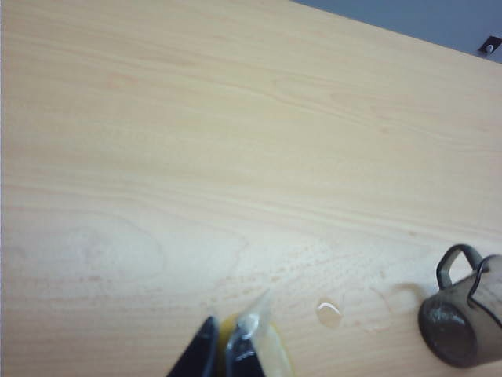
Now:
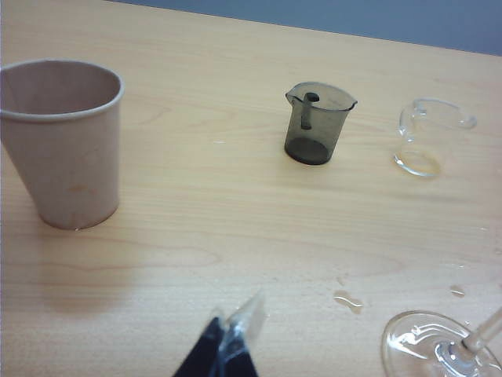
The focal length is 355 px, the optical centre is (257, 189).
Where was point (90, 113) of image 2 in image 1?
out of view
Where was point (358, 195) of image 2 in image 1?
out of view
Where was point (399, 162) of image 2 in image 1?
out of view
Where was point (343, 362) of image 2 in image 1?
out of view
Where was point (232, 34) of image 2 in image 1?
[293, 39]
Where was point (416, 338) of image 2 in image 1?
out of view
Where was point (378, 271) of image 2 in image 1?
out of view
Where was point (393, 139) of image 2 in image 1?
out of view
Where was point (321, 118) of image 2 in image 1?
out of view
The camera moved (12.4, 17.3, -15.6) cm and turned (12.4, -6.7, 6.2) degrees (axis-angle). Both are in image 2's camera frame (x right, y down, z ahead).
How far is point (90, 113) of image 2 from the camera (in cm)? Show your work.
Match in image 1: out of view, so can't triangulate
Depth ~ 19.5 cm
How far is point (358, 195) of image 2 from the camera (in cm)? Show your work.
Match in image 1: out of view, so can't triangulate
Depth ~ 32.2 cm
